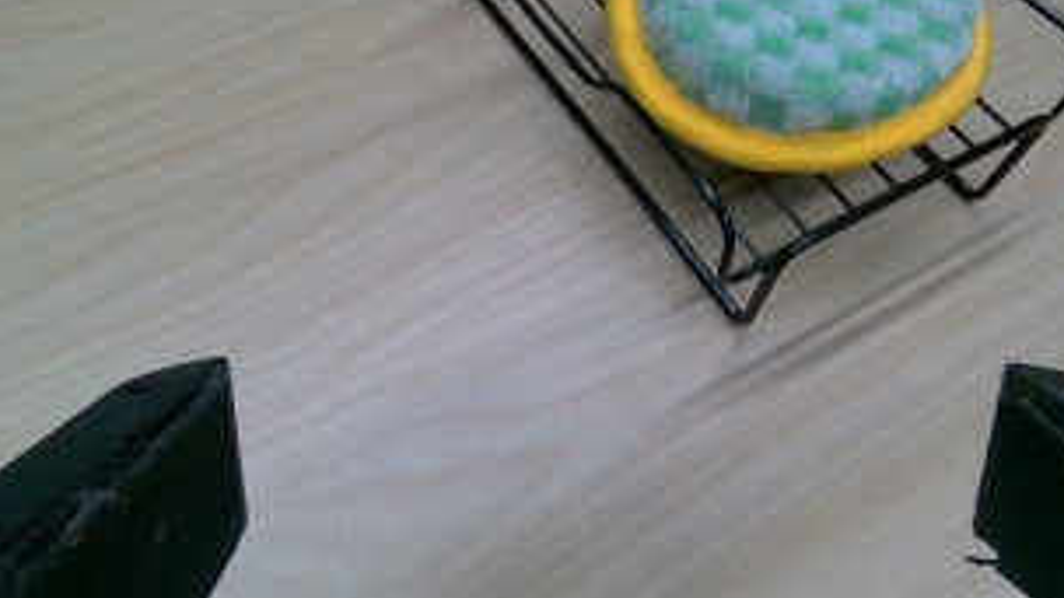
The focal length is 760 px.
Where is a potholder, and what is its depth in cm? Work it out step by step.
Location: (803, 33)
Edge pixels: (614, 48), (988, 48)
Span in the image = 988 − 614 = 374 px
Physical span ≈ 11.2 cm
Depth = focal length × physical span / span in the image = 760 × 11.2 / 374 = 22.8 cm
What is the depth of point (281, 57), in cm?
29.9
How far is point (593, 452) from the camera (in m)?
0.227
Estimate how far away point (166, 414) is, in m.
0.076
